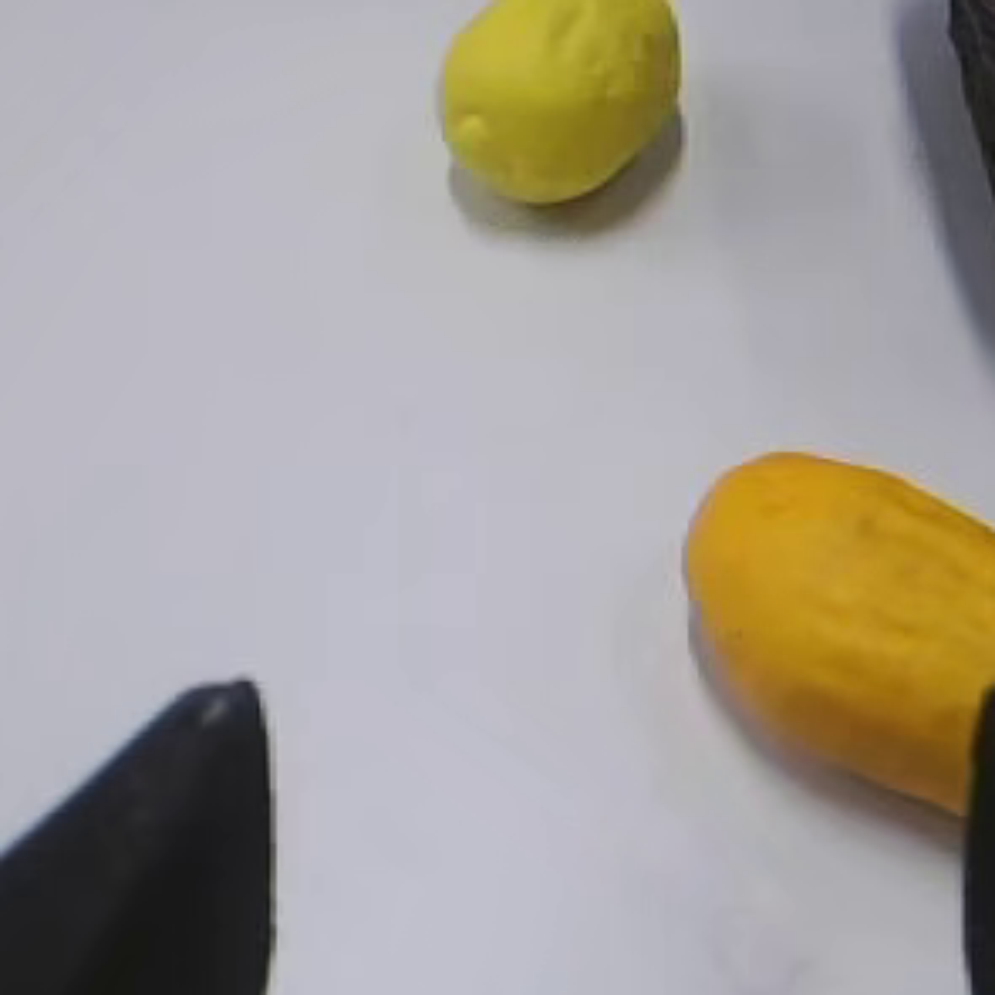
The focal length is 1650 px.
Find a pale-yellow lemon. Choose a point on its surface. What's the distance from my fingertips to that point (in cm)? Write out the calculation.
Where the fingertips would meet: at (618, 846), depth ≈ 12.0 cm
Pale-yellow lemon: at (558, 75), depth ≈ 44.0 cm
Ahead = object depth - fingertip depth = 44.0 - 12.0 = 32.0 cm
Right of the fingertips ≈ -0.9 cm
Down from the fingertips ≈ -11.0 cm
Total distance = √(ahead² + right² + down²) = √(32.0² + (-0.9)² + (-11.0)²) = 33.8 cm
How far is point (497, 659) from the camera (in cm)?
38.4
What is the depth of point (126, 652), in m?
0.384
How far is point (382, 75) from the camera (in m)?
0.520
